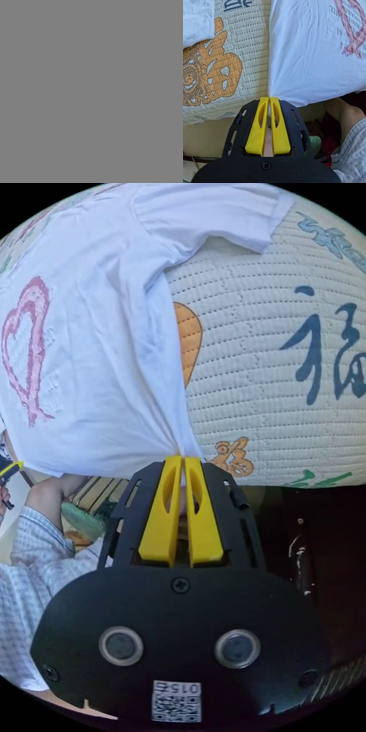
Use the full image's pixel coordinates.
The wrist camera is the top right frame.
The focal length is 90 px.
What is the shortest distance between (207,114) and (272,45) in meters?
0.21

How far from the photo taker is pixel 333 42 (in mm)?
184

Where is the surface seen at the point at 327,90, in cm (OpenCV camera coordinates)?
(14.9, -0.5, 22.9)

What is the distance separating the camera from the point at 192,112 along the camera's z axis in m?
0.15

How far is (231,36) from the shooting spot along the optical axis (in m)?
0.14

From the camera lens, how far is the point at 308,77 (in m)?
0.20

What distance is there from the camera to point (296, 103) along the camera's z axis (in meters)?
0.22

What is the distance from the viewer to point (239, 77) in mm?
163

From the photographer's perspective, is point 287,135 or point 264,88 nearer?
point 287,135

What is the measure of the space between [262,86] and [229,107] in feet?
0.28

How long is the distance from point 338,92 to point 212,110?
36.1 cm

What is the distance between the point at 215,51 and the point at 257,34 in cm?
8.6

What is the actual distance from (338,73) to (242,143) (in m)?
0.28

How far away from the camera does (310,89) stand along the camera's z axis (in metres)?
0.21

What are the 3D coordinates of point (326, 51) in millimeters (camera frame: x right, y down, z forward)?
(130, -100, 189)

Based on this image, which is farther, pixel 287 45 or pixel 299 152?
pixel 287 45

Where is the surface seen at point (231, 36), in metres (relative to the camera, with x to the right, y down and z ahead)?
(-0.077, -0.104, 0.137)

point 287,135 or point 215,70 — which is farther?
point 215,70

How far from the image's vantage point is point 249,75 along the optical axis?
0.17 m

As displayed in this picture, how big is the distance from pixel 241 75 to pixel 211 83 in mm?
64

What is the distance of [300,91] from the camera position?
207 mm
